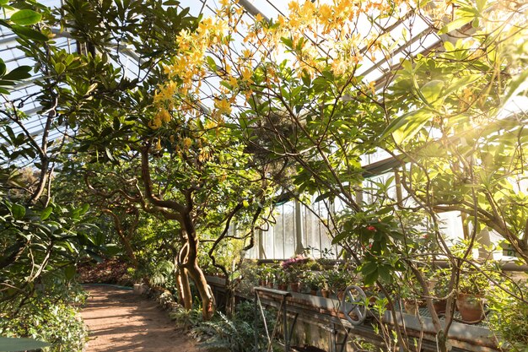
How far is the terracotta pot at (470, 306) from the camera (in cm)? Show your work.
Edges: (470, 294), (470, 323)
Actual span ≈ 24.7 cm
Span in pixels = 323 − 294 = 29 px
Focal length ≈ 350 px
Distance = focal length × actual span ÷ span in pixels = 350 × 24.7 ÷ 29 = 298.1 cm
